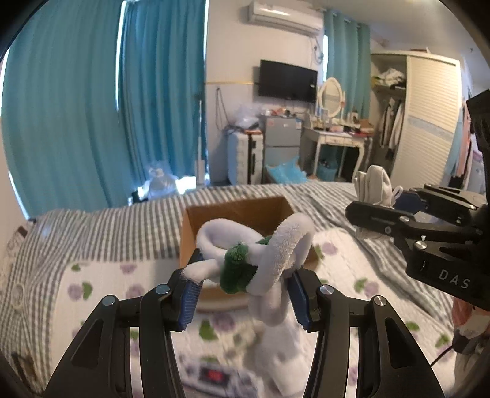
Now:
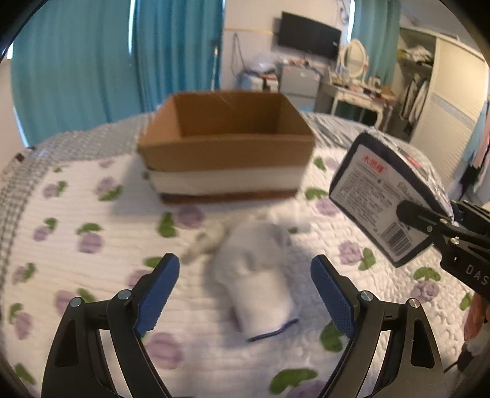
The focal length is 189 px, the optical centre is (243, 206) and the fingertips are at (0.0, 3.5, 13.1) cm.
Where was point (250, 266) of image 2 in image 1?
[282, 359]
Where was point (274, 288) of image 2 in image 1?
[299, 368]
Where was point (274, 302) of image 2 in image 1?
[301, 376]
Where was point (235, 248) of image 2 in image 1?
[269, 348]
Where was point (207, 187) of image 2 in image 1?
[233, 298]
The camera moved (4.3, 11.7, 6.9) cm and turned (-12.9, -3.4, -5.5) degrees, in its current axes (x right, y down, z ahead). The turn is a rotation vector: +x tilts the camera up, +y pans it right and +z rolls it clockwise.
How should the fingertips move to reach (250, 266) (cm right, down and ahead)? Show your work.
Match in image 1: (282, 359)
Lens distortion: too large to triangulate
Depth ≈ 17.0 cm
Right of the camera ≈ 0.7 cm
Down from the camera ≈ 5.6 cm
From the fingertips = (right, down, depth) - fingertips = (0.7, 5.6, 17.0) - (0.0, 3.5, 13.1) = (0.7, 2.1, 3.9) cm
Between the fingers? no
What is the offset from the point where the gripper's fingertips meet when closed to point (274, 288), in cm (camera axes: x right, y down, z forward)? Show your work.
Match in image 1: (299, 368)
Lens distortion: too large to triangulate
Depth ≈ 16.1 cm
Right of the camera ≈ 2.9 cm
Down from the camera ≈ 7.6 cm
From the fingertips = (right, down, depth) - fingertips = (2.9, 7.6, 16.1) - (0.0, 3.5, 13.1) = (2.9, 4.1, 3.0) cm
Between the fingers? no
